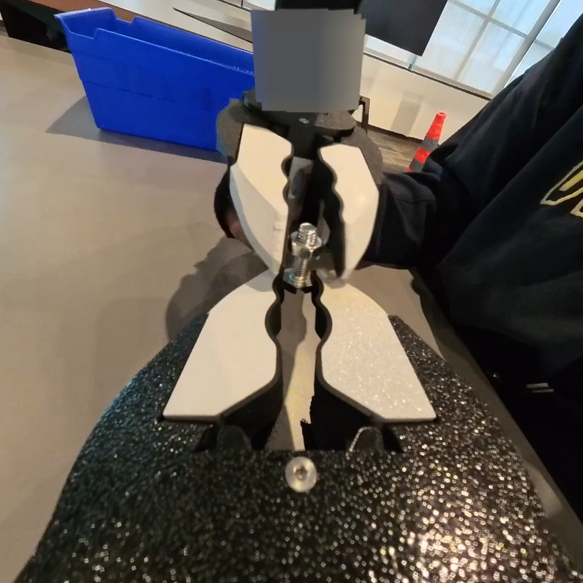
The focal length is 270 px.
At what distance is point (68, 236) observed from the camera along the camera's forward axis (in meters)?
0.21

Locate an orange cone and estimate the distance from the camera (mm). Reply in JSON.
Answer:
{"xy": [432, 138], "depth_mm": 1376}

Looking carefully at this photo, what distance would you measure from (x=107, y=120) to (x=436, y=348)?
461 millimetres

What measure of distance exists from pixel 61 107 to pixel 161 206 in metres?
0.26

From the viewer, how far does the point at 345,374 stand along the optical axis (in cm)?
7.4

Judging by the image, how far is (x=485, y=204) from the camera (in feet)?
0.88

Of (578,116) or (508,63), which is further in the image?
(508,63)

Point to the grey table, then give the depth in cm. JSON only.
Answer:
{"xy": [67, 247], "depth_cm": 20.7}

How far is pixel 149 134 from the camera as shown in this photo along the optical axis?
362mm

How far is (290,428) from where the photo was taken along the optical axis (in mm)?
156

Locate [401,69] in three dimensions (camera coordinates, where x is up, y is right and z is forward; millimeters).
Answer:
(2823, 1403, 3329)

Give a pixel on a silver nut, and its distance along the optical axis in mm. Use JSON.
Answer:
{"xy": [306, 249], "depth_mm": 105}

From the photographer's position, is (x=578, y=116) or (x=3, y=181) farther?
(x=3, y=181)

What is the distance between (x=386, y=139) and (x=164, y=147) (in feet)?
13.58

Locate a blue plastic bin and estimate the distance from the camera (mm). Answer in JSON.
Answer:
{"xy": [146, 86], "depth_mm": 317}

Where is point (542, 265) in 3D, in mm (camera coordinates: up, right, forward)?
(19, 185, 190)

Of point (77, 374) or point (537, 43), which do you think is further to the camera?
point (537, 43)

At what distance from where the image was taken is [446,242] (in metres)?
0.30

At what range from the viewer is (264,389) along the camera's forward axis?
0.07 m

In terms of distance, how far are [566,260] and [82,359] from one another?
31.6 centimetres

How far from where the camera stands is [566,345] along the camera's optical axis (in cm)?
16.5
